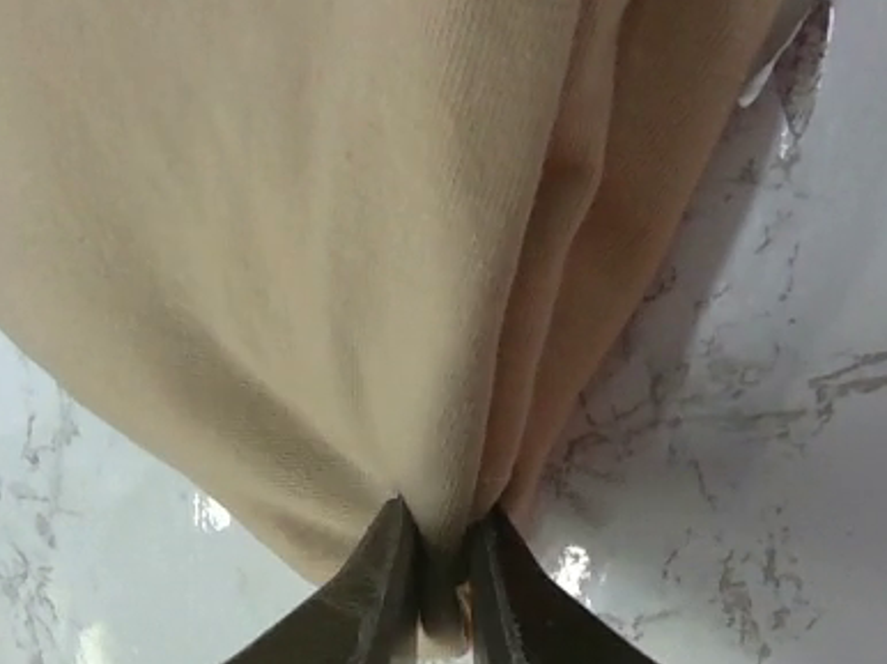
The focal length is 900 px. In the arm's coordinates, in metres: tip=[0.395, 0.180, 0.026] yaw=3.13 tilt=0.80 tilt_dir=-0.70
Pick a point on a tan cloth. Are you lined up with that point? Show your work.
Tan cloth: at (318, 143)
Where the gripper would land if it went straight down: (443, 525)
Offset right in the image: about -0.025 m
Offset up in the image: about 0.060 m
Image right, in the arm's axes = (cos(yaw), sin(yaw)) = (cos(3.13), sin(3.13)) = (-1.000, 0.012)
Image up, in the arm's axes = (-sin(yaw), cos(yaw)) = (-0.012, -1.000)
Move = offset right * image right + offset up * image up = -0.025 * (-1.000, 0.012) + 0.060 * (-0.012, -1.000) = (0.024, -0.060) m
Goal = tip + move = (0.395, 0.180) + (0.024, -0.060) = (0.419, 0.120) m
Length of the move = sqrt(0.024^2 + (-0.060)^2) = 0.065 m
Lined up (within 0.02 m)? 0.065 >= 0.02, so no
